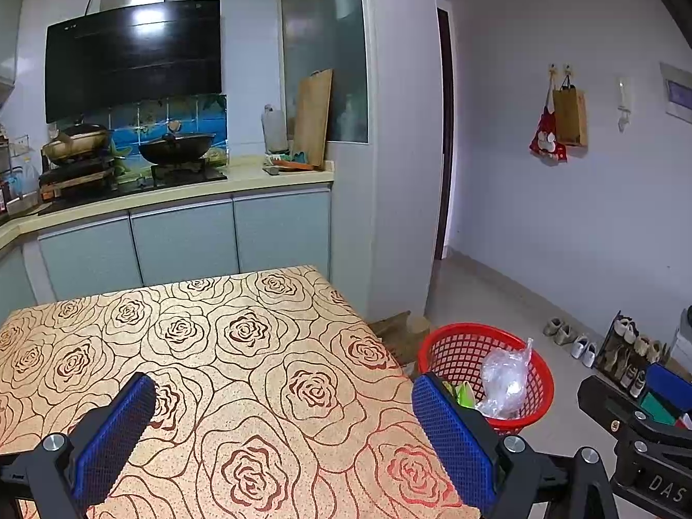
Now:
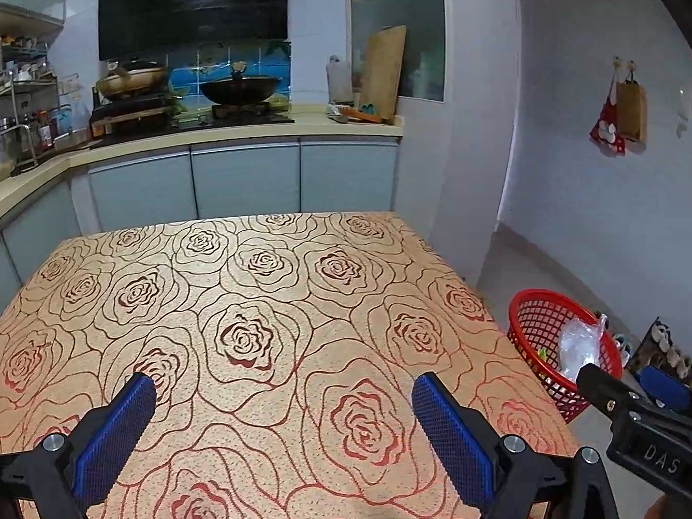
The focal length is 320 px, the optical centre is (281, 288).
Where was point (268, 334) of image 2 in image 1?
[175, 398]
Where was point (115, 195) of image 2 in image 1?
[64, 260]
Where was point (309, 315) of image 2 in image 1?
[213, 379]
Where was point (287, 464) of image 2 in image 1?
[183, 509]
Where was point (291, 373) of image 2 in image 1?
[191, 432]
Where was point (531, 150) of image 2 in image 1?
[473, 172]
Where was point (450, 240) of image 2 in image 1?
[388, 277]
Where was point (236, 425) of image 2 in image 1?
[144, 476]
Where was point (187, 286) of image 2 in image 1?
[113, 357]
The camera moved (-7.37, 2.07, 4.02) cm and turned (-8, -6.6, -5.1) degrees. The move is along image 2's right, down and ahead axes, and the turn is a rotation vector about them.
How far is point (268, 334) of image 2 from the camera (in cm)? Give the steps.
Same point in image 1: (175, 398)
Lens distortion: too large to triangulate
Depth by eye: about 31.2 cm
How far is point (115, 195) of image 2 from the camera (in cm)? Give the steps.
Same point in image 1: (64, 260)
Lens distortion: too large to triangulate
Depth by eye: about 94.3 cm
